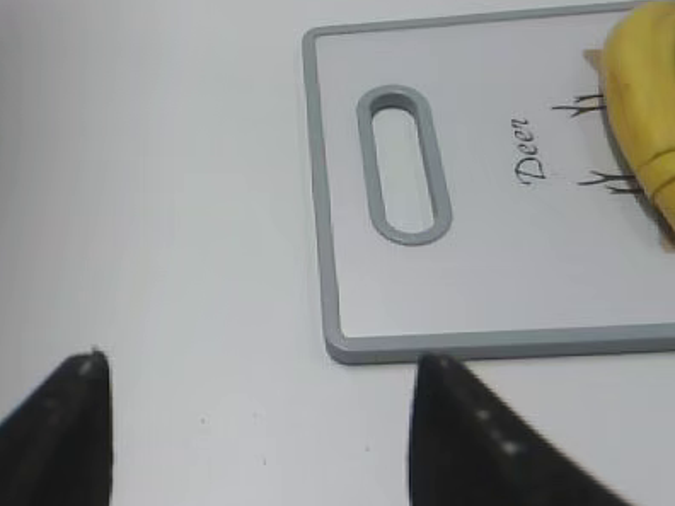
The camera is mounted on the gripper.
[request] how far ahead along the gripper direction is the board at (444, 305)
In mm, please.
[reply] 243
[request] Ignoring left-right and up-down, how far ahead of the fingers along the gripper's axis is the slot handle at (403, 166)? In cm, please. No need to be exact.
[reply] 32
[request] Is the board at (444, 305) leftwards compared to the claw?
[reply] No
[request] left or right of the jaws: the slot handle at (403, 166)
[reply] right
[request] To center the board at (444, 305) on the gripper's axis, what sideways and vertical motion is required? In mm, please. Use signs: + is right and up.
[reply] (89, -112)
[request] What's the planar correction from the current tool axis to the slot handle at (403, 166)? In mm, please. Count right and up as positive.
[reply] (81, -70)
